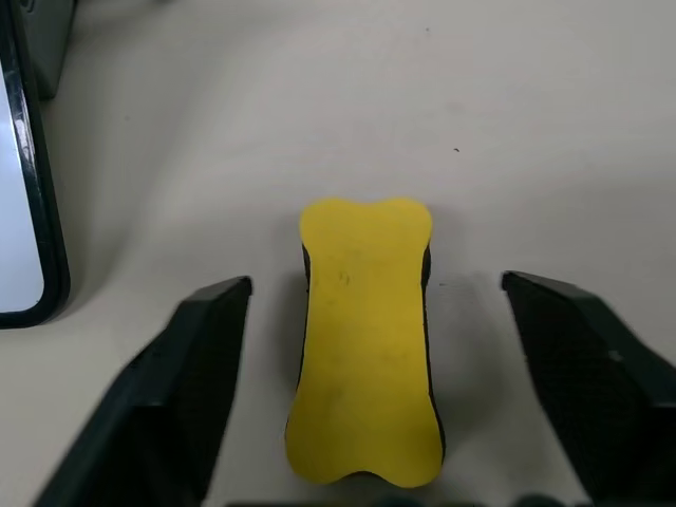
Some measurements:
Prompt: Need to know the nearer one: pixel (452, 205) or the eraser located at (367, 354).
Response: The eraser located at (367, 354)

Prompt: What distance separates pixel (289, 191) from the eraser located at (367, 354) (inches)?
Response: 2.6 in

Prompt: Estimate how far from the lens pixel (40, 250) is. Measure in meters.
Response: 0.116 m

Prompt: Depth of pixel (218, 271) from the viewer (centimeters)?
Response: 12.8 cm

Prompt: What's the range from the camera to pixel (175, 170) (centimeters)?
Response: 14.5 cm

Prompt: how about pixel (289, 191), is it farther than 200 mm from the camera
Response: Nope

